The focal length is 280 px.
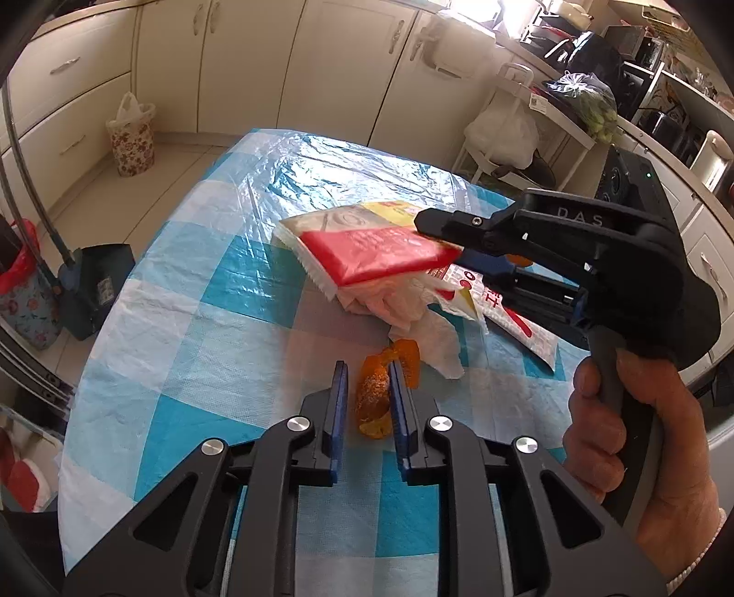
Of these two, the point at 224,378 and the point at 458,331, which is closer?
the point at 224,378

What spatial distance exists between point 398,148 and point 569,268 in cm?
103.9

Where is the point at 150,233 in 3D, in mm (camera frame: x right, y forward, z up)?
(-646, 657, 195)

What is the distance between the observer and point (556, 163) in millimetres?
865

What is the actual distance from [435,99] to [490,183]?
1.184 feet

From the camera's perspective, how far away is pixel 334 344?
0.500 feet

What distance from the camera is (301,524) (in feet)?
0.30

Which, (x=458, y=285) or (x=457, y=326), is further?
(x=458, y=285)

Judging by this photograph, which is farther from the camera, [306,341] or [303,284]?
[303,284]

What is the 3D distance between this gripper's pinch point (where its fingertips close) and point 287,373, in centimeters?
3.8

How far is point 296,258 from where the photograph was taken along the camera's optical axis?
180 millimetres

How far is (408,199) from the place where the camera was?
26.7cm

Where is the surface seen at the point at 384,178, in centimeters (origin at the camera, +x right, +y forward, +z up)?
(2.0, 27.8, 12.6)

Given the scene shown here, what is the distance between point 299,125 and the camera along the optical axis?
0.92 metres

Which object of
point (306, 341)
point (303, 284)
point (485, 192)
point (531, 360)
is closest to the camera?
point (306, 341)

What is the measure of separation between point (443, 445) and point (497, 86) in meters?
1.05

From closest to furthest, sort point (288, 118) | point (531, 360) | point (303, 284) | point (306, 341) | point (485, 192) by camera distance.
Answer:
point (306, 341)
point (303, 284)
point (531, 360)
point (485, 192)
point (288, 118)

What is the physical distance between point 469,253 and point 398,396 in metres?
0.11

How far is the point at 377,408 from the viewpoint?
0.12m

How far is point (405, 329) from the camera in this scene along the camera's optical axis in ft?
0.54

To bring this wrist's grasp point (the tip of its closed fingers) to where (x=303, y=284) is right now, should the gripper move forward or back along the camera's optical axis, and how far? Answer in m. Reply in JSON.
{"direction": "forward", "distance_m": 0.039}

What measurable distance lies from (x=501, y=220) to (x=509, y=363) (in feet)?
0.35

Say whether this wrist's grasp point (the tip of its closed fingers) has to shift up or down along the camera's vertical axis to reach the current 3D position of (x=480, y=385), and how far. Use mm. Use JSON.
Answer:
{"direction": "down", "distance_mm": 20}

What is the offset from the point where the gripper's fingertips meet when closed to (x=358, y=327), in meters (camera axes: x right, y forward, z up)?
(-0.003, 0.033, 0.018)

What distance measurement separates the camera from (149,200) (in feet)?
2.38

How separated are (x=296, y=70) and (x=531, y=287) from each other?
104.8cm

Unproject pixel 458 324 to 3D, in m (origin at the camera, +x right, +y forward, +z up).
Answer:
(0.065, 0.188, -0.018)
